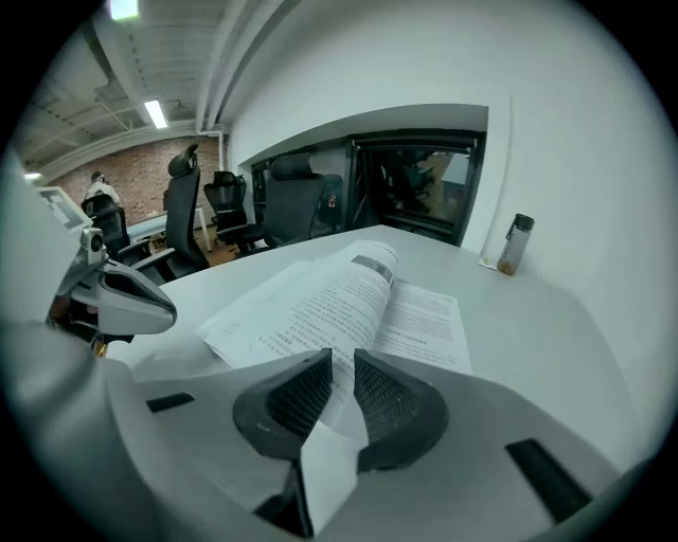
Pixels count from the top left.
In this photo, of the spot at pixel 195,309 and the spot at pixel 264,167, the more distant one is the spot at pixel 264,167.
In this photo, of the spot at pixel 211,183 and the spot at pixel 305,230, the more distant one is the spot at pixel 211,183.
In this photo, of the spot at pixel 206,179 and the spot at pixel 210,330, the more distant one is the spot at pixel 206,179.
